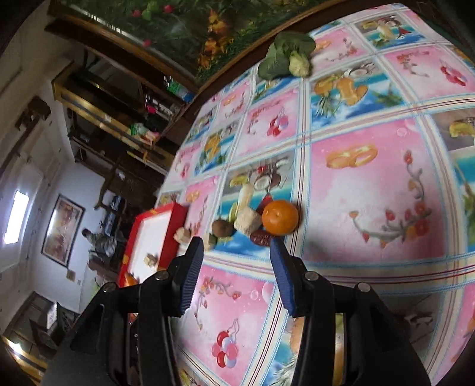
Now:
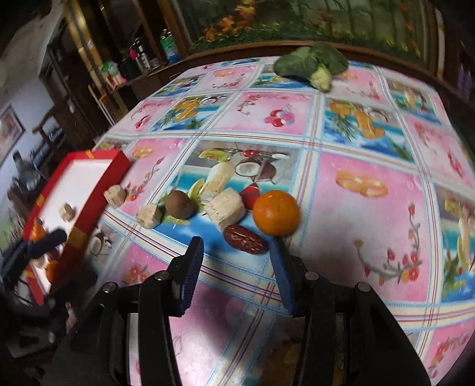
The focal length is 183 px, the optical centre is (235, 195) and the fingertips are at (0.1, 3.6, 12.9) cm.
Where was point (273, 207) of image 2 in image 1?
[272, 216]
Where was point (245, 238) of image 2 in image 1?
[262, 238]
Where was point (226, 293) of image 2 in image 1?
[261, 279]
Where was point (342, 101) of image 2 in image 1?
[324, 77]
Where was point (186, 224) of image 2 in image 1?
[231, 239]
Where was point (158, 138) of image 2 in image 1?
[200, 181]
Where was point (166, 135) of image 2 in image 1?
[204, 177]
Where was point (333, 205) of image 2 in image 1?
[327, 188]
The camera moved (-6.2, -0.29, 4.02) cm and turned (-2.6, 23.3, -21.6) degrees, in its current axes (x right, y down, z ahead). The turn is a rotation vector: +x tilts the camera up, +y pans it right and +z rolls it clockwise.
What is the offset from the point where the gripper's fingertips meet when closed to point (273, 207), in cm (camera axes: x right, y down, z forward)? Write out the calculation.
Same point in image 1: (272, 216)
Lens distortion: small
Corrected for the turn = (272, 216) rotated by (2.6, -23.3, 21.6) degrees = (189, 206)
Shift in x = 189 - 273 = -84 px
Pixels from centre = 189 - 235 = -46 px
Depth = (focal length * move right - pixels from centre * move ahead) / shift = (183 * (-6.2) - (-46) * 4.02) / (-84) = (-1134.6 - (-184.92)) / (-84) = -949.68 / (-84) = 11.3 cm
Right of the camera = (x - centre x) * depth / focal length = (273 - 235) * 11.3 / 183 = 2.3 cm
Down from the camera = (y - centre y) * depth / focal length = (207 - 195) * 11.3 / 183 = 0.7 cm
Offset = (right, down, depth) - fingertips = (2.3, 0.7, 11.3) - (0.1, 3.6, 12.9) = (2.2, -2.9, -1.6) cm
Would the fingertips close on that exact spot? no
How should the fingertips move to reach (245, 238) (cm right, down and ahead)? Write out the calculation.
Same point in image 1: (262, 238)
Lens distortion: small
Corrected for the turn = (262, 238) rotated by (2.6, -23.3, 21.6) degrees = (171, 224)
Shift in x = 171 - 245 = -74 px
Pixels from centre = 171 - 235 = -64 px
Depth = (focal length * move right - pixels from centre * move ahead) / shift = (183 * (-6.2) - (-64) * 4.02) / (-74) = (-1134.6 - (-257.28)) / (-74) = -877.32 / (-74) = 11.9 cm
Right of the camera = (x - centre x) * depth / focal length = (245 - 235) * 11.9 / 183 = 0.7 cm
Down from the camera = (y - centre y) * depth / focal length = (238 - 195) * 11.9 / 183 = 2.8 cm
Offset = (right, down, depth) - fingertips = (0.7, 2.8, 11.9) - (0.1, 3.6, 12.9) = (0.6, -0.8, -1.0) cm
Would the fingertips close on that exact spot? maybe
